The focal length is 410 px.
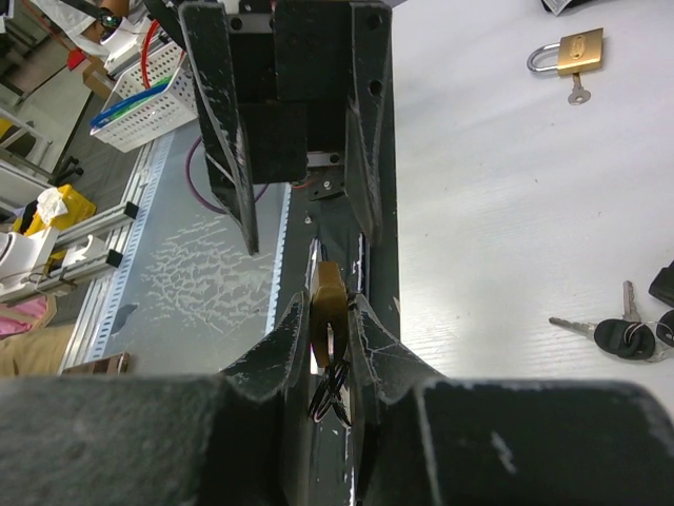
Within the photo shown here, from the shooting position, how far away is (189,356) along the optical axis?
544 millimetres

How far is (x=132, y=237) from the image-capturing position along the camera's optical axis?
0.773 metres

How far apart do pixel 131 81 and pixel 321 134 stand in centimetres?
96.9

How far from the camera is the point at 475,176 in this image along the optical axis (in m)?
0.441

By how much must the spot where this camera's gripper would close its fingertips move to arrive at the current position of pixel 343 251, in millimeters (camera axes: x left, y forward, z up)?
(-10, 337, 20)

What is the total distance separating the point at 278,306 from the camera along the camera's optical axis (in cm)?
50.0

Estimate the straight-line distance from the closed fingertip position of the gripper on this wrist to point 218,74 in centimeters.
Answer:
13.0

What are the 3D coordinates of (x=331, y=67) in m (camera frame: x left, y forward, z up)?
(0.003, 0.228, 0.104)

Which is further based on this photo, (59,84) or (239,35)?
(59,84)

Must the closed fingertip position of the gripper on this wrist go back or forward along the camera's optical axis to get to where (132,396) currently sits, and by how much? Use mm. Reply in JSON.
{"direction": "back", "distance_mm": 116}

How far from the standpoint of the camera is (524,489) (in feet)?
0.098

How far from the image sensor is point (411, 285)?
0.424m

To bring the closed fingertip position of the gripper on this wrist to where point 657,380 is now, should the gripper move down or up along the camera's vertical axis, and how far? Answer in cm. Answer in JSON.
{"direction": "down", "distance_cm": 7.2}

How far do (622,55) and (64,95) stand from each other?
5489 millimetres

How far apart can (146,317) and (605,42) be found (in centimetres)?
69.1

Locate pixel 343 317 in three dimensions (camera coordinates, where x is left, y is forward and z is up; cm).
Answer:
(-0.2, 13.5, -2.1)

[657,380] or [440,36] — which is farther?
[440,36]

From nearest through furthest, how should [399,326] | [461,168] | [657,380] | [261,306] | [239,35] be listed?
[239,35] < [657,380] < [399,326] < [461,168] < [261,306]

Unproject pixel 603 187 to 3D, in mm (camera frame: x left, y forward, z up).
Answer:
(-239, 365, 60)

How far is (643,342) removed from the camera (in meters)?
0.291

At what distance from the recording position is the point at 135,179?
879 millimetres

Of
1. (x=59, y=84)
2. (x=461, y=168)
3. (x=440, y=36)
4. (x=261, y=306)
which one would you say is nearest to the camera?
(x=461, y=168)

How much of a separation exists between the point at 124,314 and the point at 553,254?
2.063 feet

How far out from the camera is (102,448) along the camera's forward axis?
0.103ft

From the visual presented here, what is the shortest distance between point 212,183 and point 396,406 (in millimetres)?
221

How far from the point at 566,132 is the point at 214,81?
0.358 metres

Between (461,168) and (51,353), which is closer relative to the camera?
(461,168)
